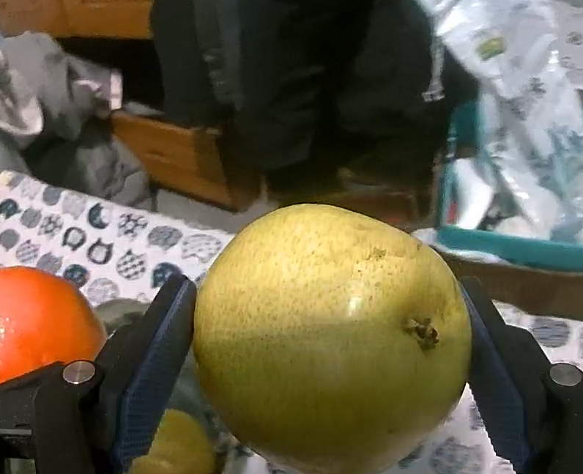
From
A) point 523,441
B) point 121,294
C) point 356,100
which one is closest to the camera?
point 523,441

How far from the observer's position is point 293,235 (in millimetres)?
92

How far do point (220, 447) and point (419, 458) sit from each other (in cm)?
15.1

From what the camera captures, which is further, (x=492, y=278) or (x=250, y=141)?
(x=250, y=141)

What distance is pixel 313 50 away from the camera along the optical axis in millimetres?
540

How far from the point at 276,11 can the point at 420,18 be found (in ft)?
0.572

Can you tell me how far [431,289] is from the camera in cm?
8.3

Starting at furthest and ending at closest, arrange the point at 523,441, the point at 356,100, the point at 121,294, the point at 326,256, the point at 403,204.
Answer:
the point at 403,204
the point at 356,100
the point at 121,294
the point at 326,256
the point at 523,441

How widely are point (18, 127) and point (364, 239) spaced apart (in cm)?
73.7

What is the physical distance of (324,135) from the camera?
2.194 feet

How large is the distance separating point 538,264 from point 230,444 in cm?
38.4

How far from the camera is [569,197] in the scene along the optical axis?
0.483 m

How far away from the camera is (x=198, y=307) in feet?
0.348

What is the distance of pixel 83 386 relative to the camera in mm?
75

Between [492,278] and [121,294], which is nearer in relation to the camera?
[121,294]

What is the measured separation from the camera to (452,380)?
8.5 centimetres

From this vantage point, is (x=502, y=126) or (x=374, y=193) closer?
(x=502, y=126)

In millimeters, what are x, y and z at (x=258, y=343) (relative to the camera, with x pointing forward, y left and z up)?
(84, 6, -20)

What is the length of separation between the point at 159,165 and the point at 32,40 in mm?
414

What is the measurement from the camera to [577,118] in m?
0.531

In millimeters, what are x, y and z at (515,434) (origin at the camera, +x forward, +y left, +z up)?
(68, -38, -37)

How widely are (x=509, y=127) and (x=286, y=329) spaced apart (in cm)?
50.0

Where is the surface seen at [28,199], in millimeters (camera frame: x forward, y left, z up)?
(568, 377, 40)
